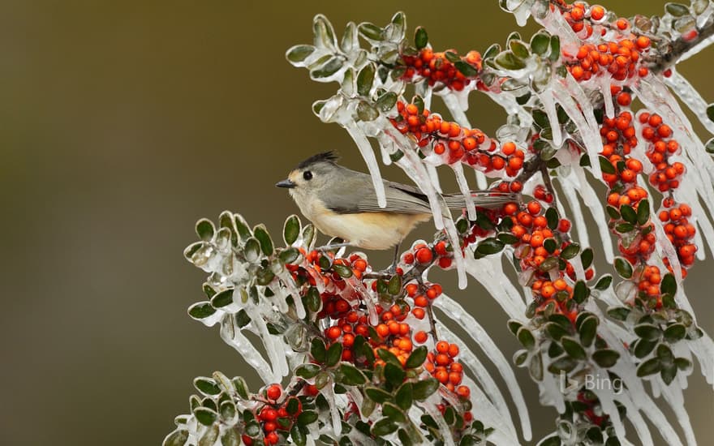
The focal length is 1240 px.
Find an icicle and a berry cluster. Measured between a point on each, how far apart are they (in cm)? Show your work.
Icicle: at (492, 355), depth ~ 69.0 cm
Berry cluster: at (457, 142), depth ~ 65.4 cm
Gap in the image plane ~ 11.8 cm
Depth gap = 69.0 - 65.4 = 3.6 cm
Distance = sqrt(gap in the image plane**2 + depth gap**2) = sqrt(11.8**2 + 3.6**2) = 12.3 cm
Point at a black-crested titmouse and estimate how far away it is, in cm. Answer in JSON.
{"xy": [361, 207], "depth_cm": 86.1}
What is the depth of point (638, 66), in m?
0.674
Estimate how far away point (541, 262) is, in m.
0.657
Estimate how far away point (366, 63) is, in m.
0.627
